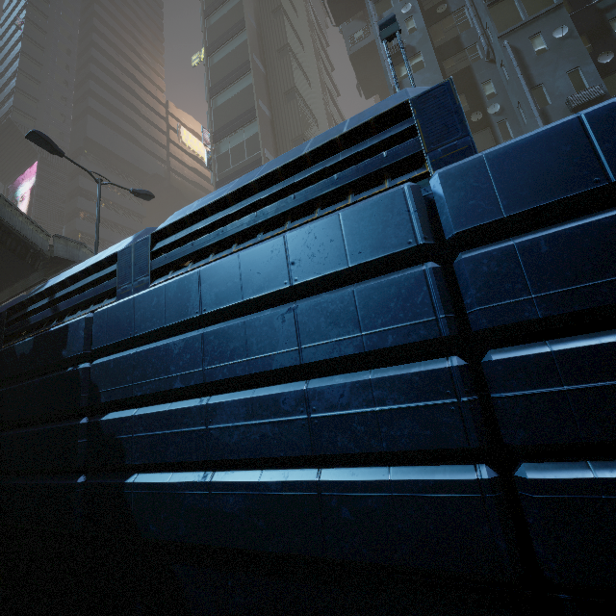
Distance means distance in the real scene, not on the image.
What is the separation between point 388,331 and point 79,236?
4475 cm

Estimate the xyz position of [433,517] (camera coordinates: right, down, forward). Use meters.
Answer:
(1.07, 1.79, 2.63)

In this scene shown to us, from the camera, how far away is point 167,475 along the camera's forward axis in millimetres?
4195

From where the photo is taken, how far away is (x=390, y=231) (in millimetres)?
3256

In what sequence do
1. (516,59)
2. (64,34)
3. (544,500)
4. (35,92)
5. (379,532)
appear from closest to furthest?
(544,500) → (379,532) → (516,59) → (35,92) → (64,34)

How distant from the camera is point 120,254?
6.34 metres

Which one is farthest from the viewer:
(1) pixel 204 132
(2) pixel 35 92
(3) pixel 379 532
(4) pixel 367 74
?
(1) pixel 204 132

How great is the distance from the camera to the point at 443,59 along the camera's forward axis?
2003cm

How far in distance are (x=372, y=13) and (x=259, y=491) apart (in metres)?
28.6

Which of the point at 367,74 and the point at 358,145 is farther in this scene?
the point at 367,74

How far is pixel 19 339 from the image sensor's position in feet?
25.8

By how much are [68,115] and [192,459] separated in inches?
2241

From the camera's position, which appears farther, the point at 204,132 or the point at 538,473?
the point at 204,132

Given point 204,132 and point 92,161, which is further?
point 204,132

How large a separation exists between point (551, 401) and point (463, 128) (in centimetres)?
300

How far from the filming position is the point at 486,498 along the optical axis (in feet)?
8.16

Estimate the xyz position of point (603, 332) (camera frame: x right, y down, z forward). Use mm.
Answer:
(2288, 190, 2389)

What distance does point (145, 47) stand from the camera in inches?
2094

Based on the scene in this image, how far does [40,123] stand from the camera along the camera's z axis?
3862cm

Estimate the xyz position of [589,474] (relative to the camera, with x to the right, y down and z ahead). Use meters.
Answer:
(2.05, 1.21, 2.25)

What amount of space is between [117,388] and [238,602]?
3373 millimetres

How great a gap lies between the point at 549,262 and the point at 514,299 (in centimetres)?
40

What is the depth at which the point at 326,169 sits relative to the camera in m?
4.39
